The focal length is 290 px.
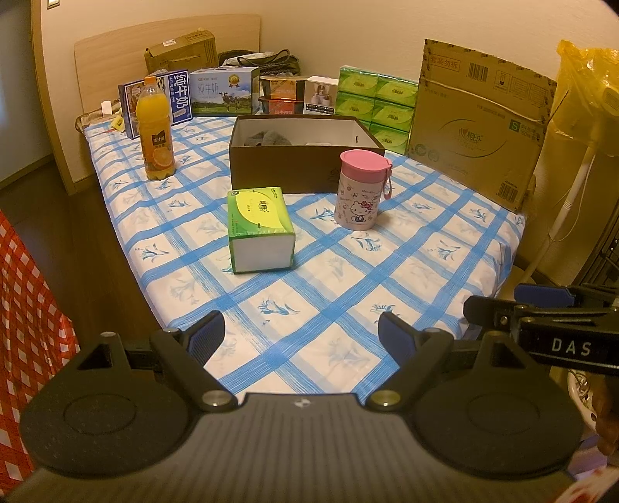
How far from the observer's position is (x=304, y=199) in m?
0.638

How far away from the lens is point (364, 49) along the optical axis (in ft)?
4.258

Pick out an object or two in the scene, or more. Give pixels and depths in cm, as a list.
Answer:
- pink Hello Kitty cup [362,190]: 51.0 cm
- blue-checked table [348,310]: 41.9 cm
- open brown box [302,155]: 58.6 cm
- green tissue pack [260,228]: 42.1 cm
- orange juice bottle [155,130]: 61.0 cm
- large cardboard carton [484,124]: 61.6 cm

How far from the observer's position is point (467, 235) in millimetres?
571

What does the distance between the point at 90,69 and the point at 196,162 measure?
1284mm

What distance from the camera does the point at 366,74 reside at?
0.794m

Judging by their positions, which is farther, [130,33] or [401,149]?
[130,33]

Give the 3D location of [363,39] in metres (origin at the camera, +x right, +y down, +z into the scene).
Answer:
(0.338, -1.124, 1.262)

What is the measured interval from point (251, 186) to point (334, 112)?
518mm

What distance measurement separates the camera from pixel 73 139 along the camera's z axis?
4.319 feet

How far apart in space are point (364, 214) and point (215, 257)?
288mm

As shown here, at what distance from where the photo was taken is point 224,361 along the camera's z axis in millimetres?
345

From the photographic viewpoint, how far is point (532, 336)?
4.04 inches

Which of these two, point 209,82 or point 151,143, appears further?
point 209,82

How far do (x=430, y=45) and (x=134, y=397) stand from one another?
3.019 feet

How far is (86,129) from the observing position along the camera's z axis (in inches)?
41.16

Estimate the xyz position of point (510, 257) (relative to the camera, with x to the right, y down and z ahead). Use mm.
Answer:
(507, 30, 565)

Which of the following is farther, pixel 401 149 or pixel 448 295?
pixel 401 149
